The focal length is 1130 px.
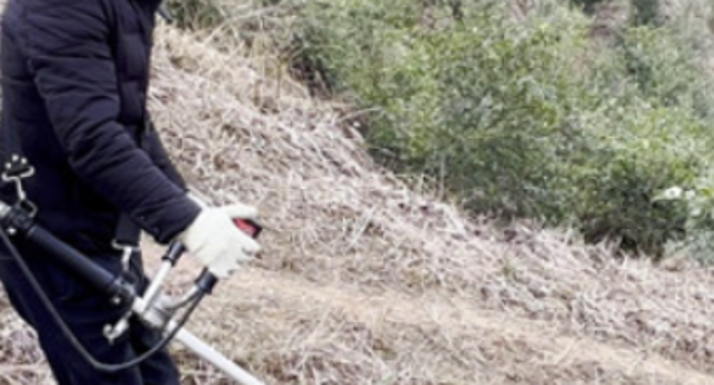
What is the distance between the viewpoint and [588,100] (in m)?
10.4

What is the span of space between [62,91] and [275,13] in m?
7.20

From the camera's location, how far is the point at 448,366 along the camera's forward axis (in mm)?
5003

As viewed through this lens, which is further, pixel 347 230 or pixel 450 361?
pixel 347 230

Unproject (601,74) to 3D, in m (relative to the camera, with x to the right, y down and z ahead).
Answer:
(3.37, -1.63, 15.36)

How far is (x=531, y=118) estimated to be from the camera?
29.2 feet

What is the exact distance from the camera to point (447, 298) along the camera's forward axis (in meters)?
6.46

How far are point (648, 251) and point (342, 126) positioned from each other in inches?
105

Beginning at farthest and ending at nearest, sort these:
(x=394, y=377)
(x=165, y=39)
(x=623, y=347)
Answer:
(x=165, y=39) → (x=623, y=347) → (x=394, y=377)

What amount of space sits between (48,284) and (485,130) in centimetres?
634

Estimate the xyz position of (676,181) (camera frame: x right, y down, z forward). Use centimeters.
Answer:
(257, -9, 889)

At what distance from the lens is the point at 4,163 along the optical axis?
103 inches

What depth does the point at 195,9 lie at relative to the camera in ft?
30.6

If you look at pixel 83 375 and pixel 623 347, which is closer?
pixel 83 375

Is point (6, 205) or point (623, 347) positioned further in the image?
point (623, 347)

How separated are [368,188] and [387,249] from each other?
926 millimetres

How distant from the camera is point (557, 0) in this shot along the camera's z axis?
2397cm

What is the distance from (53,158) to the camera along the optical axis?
8.45 feet

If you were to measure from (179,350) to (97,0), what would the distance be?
2286 mm

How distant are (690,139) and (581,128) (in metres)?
1.04

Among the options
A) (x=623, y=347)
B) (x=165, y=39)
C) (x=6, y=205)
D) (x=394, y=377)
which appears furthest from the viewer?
(x=165, y=39)

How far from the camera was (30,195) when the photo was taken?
2.61 metres

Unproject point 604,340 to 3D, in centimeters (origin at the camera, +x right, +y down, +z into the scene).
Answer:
(141, 84, 632)
